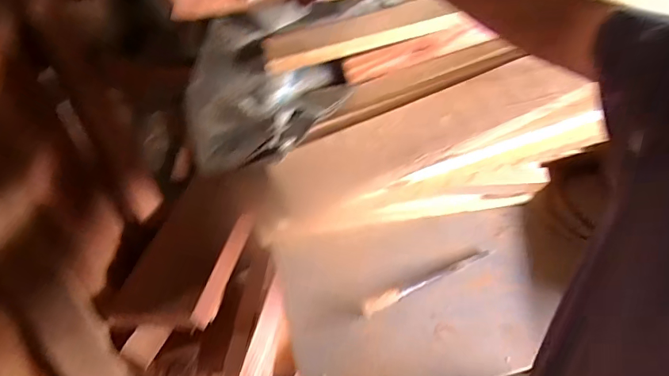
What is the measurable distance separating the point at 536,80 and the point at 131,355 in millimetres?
1116

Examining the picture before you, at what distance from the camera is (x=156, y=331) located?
1.140 metres

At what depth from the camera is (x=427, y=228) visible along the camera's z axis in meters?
0.724

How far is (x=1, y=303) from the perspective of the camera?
0.982 metres

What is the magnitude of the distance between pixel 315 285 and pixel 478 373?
0.265 meters

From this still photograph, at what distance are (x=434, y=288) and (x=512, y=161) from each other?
0.233 meters

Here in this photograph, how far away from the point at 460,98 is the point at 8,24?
0.887m

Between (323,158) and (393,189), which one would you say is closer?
(323,158)

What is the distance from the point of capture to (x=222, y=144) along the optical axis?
59.9 cm

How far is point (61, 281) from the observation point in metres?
1.037

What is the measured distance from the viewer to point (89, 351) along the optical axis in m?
1.101

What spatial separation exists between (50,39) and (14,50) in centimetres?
14.1

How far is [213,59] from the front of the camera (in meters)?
0.669

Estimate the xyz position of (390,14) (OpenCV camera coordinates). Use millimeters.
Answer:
(91, -282, 724)

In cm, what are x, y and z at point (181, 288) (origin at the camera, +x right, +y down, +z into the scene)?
(-48.4, 31.8, 140.8)

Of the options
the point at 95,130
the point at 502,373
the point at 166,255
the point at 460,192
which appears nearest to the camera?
the point at 502,373

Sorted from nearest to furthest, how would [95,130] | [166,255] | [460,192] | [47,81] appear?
[460,192], [47,81], [95,130], [166,255]

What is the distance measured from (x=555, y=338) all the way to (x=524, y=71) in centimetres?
40.2

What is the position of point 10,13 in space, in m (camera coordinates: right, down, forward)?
(-0.657, -0.354, 0.901)

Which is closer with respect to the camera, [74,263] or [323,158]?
[323,158]

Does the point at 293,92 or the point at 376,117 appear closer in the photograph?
the point at 376,117

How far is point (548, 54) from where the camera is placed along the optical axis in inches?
17.68

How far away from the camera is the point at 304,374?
0.605 metres
